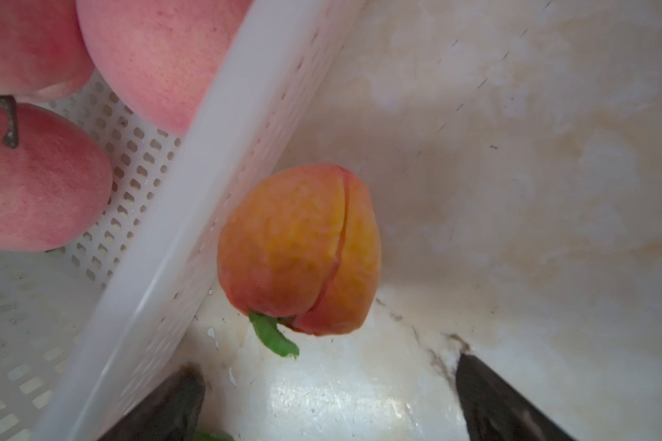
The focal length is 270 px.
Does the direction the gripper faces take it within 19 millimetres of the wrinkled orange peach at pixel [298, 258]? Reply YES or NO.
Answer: NO
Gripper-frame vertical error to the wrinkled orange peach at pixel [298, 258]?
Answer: up: 34 millimetres
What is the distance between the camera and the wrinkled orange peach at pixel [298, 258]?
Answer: 96 millimetres
